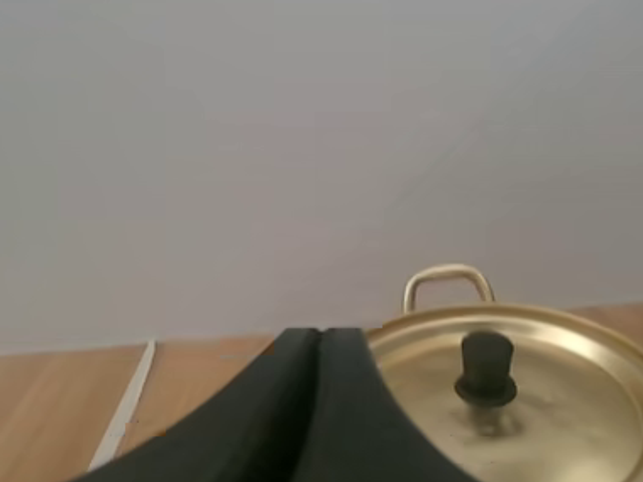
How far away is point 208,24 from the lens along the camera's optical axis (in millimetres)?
438

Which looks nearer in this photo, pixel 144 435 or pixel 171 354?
pixel 144 435

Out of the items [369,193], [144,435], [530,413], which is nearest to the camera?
[530,413]

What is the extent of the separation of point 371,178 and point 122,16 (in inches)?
7.87

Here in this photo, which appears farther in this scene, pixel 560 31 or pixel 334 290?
pixel 334 290

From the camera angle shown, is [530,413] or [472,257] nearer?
[530,413]

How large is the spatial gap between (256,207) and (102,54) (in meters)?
0.146

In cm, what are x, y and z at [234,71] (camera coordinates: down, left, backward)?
(-11.6, 5.9, -45.0)

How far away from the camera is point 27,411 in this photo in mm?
465

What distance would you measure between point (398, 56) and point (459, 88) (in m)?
0.049

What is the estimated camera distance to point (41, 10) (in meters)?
0.439

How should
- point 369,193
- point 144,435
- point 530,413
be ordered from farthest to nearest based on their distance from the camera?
point 369,193 > point 144,435 > point 530,413

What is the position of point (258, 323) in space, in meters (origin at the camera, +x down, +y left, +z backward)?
(0.064, 0.048, -0.527)

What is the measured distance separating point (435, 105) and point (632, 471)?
27.8 cm

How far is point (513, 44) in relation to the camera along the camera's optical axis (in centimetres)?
43.4

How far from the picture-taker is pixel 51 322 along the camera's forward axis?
0.534 m

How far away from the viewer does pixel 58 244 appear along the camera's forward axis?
507 millimetres

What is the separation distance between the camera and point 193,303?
52.2 cm

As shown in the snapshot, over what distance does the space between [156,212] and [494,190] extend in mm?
248

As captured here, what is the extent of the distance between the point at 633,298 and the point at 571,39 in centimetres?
21.6

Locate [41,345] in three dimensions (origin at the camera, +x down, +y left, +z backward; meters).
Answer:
(0.080, 0.215, -0.541)

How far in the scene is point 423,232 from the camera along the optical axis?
493 millimetres

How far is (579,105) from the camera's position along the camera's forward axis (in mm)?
449
